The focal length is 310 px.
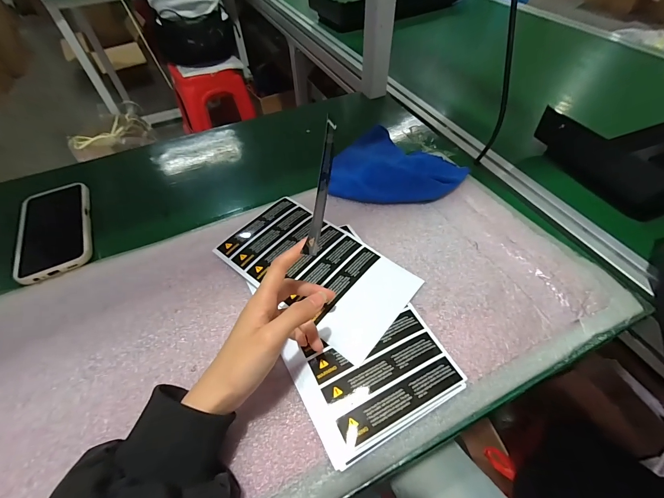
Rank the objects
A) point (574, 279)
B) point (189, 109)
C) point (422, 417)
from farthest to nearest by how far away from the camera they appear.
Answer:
point (189, 109) > point (574, 279) > point (422, 417)

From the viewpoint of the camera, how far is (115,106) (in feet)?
5.231

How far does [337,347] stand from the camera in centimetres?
29.8

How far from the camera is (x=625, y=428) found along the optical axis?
670 mm

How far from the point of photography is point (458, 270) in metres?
0.362

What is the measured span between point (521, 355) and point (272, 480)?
252 mm

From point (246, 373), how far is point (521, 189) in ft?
1.491

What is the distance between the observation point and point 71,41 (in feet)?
4.532

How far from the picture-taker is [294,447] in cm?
25.4

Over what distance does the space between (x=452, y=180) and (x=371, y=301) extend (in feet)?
0.739

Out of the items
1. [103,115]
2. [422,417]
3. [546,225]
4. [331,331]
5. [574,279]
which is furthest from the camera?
[103,115]

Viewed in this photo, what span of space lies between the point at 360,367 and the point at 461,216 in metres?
0.247

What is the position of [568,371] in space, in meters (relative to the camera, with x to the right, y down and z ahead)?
(0.582, 0.300, 0.749)

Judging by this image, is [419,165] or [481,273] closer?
[481,273]

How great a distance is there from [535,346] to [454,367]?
9.1cm

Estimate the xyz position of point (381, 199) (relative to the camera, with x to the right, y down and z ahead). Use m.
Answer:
(0.072, -0.071, 0.437)

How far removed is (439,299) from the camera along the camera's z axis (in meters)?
0.333

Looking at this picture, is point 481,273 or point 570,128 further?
point 570,128

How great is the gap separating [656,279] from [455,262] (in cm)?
22.4

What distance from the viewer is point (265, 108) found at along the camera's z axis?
159.0cm

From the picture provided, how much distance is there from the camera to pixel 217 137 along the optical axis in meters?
0.573

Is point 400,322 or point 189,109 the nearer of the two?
point 400,322

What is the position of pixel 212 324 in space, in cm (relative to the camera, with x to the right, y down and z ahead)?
(-12.9, 8.2, 32.8)
